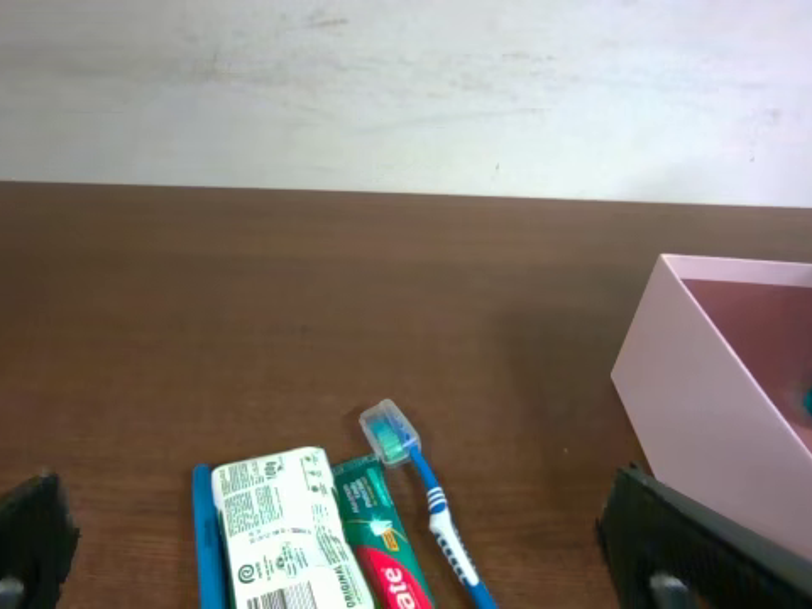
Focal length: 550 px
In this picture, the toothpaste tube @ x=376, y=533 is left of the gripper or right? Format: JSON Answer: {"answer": "right"}
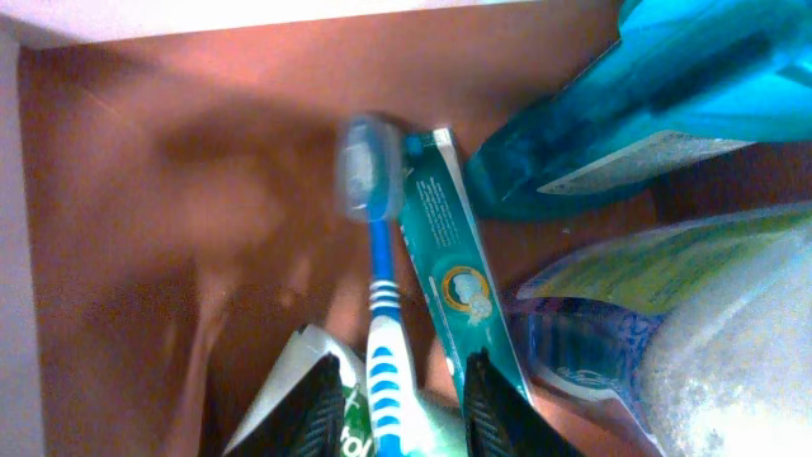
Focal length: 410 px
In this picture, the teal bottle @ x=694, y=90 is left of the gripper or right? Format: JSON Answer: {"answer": "right"}
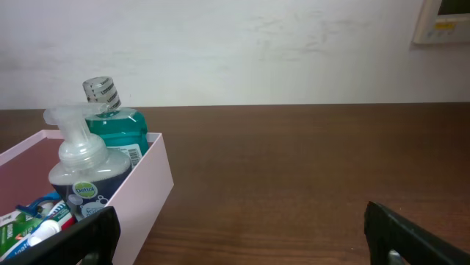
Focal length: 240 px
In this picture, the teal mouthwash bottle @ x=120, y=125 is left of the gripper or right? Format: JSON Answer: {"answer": "left"}
